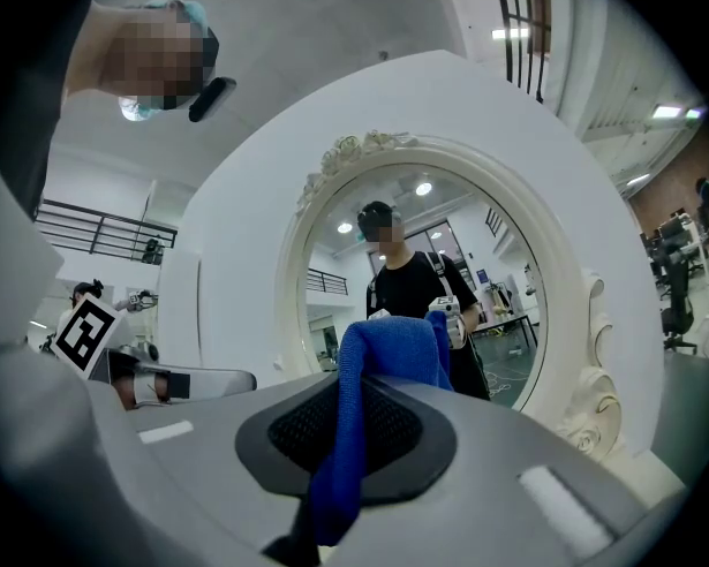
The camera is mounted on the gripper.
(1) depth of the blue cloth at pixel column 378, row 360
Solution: Roughly 0.101 m
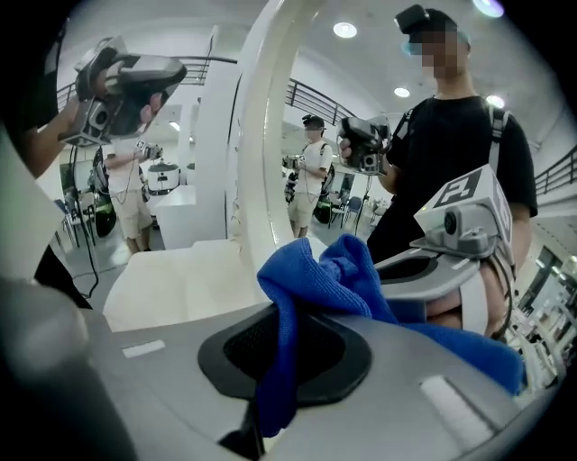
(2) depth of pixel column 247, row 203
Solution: Roughly 0.200 m
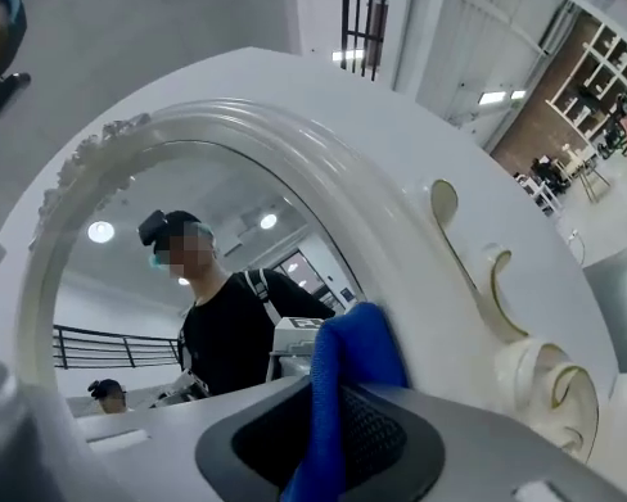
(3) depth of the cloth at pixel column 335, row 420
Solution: Roughly 0.071 m
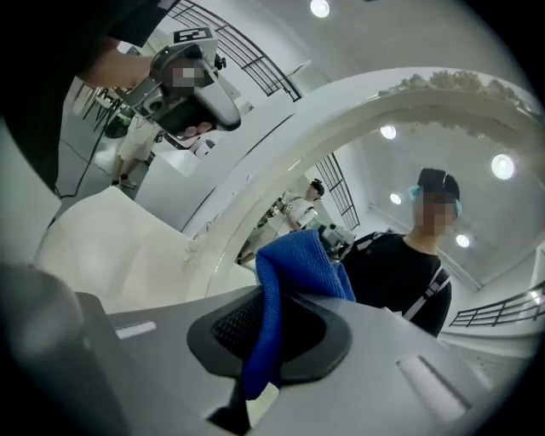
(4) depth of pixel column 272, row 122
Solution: Roughly 0.972 m
